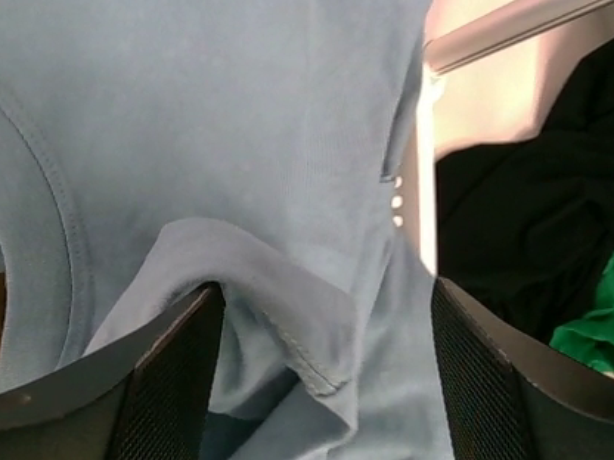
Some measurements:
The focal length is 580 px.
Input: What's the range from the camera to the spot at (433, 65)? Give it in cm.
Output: 38.0
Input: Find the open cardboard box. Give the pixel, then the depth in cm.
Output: not in this picture
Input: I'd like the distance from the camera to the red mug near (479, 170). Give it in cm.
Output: no red mug in view
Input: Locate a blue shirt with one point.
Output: (195, 86)
